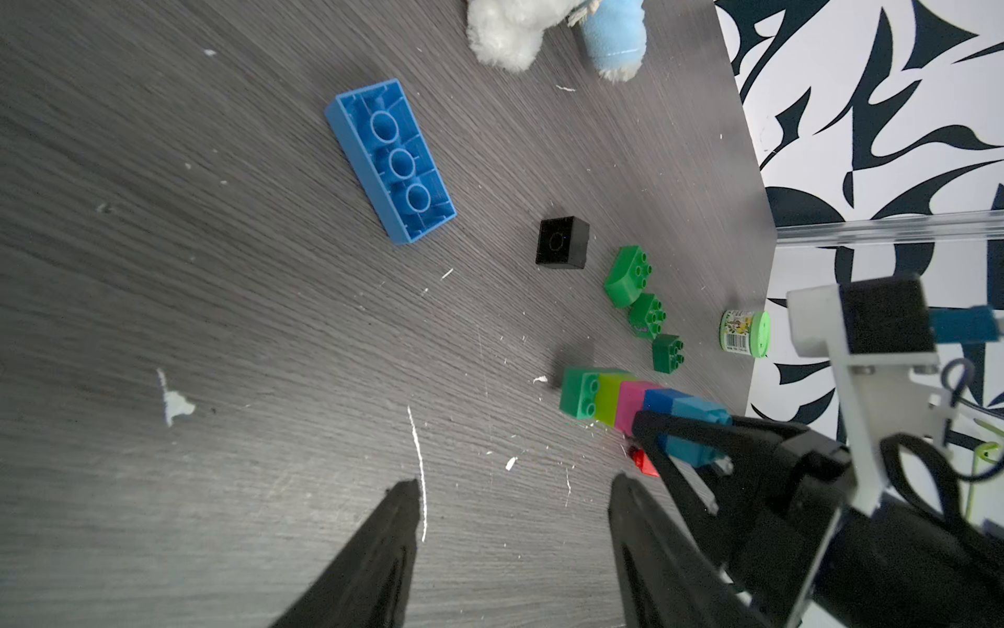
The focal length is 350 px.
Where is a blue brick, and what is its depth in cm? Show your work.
Position in the image: (371, 119)
Edge pixels: (357, 176), (426, 146)
Span in pixels = √((426 − 357)² + (176 − 146)²) = 75 px
Real span ≈ 3.6 cm
Distance = focal length × real span ÷ span in pixels = 350 × 3.6 ÷ 75 = 16.8 cm
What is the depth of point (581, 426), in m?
0.31
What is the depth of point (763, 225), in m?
0.70
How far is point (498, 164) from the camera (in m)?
0.23
